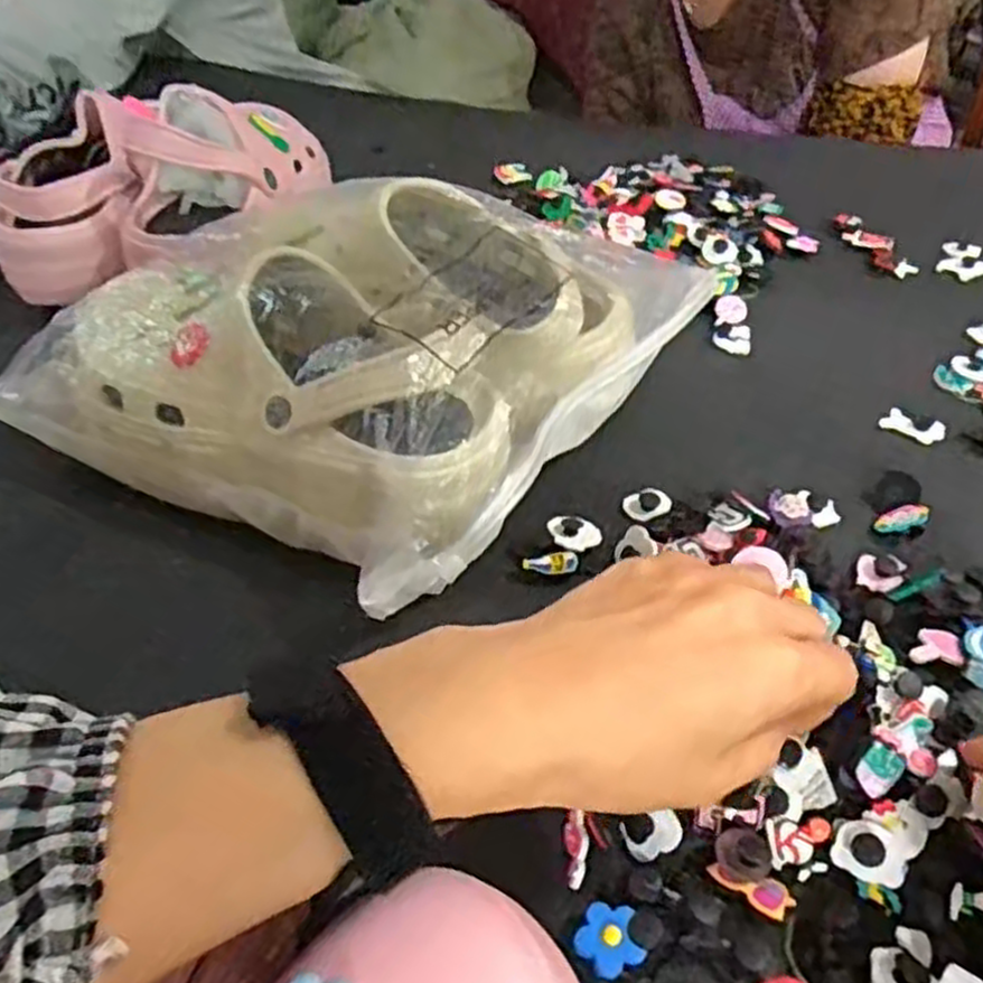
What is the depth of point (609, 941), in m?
0.29
